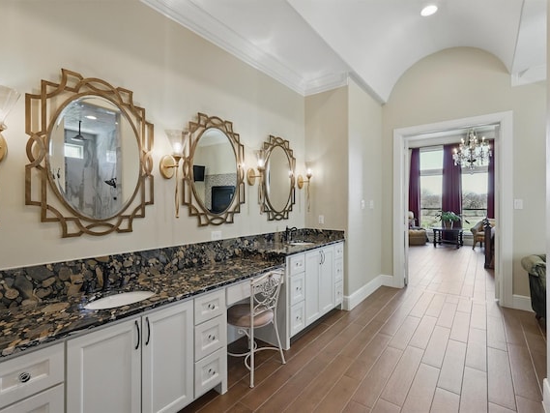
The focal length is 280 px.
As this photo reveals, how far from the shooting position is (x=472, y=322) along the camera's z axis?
3.22 meters

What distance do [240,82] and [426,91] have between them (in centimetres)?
304

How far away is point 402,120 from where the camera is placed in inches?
176

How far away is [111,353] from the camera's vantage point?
1407 millimetres

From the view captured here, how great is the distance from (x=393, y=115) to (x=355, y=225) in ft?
6.85

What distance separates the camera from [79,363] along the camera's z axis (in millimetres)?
1288

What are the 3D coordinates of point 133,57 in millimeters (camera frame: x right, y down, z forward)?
(-1073, -1131, 2087)

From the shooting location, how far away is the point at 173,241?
233 cm

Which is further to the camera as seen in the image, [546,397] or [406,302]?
[406,302]

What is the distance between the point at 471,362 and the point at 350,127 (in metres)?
2.82

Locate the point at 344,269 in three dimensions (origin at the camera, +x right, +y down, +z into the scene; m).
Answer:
(0.93, 0.84, 3.68)

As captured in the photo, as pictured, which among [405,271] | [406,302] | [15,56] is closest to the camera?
[15,56]

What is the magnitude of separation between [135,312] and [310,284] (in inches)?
75.4

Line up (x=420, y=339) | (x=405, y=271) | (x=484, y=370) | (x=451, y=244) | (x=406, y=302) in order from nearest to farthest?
(x=484, y=370), (x=420, y=339), (x=406, y=302), (x=405, y=271), (x=451, y=244)

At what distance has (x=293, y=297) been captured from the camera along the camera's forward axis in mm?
2750

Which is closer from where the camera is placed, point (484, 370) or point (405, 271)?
point (484, 370)

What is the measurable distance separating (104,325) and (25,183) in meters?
0.94

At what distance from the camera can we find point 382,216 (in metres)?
4.64

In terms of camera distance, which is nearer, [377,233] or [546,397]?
[546,397]

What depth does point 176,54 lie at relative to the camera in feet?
7.79

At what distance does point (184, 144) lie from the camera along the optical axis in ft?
7.77

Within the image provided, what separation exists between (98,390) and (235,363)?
1.31 m

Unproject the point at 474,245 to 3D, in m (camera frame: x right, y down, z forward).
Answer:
(5.69, 1.11, 7.92)
